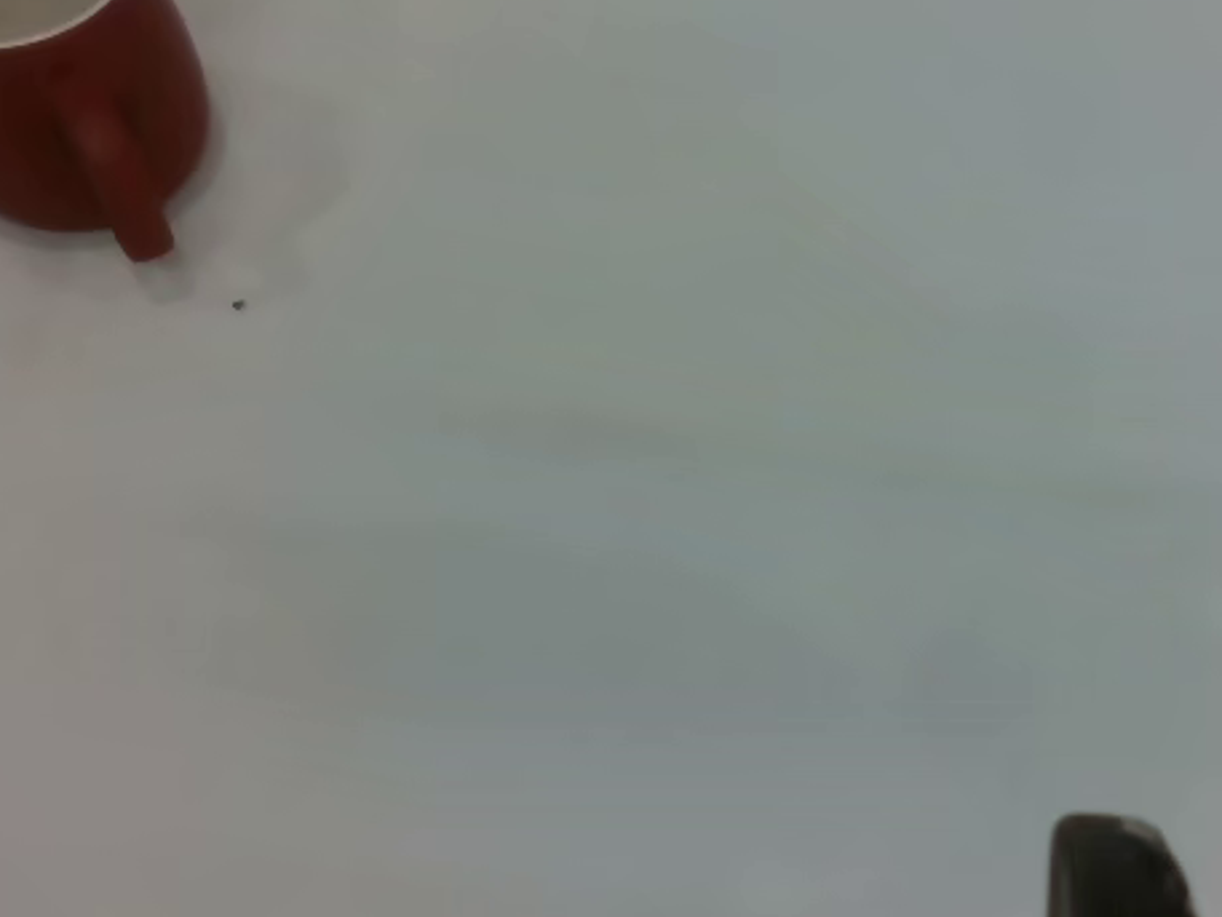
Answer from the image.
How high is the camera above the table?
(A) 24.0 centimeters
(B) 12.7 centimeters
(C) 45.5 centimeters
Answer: (C)
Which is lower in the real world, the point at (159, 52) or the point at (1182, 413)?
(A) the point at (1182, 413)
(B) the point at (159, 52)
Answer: (A)
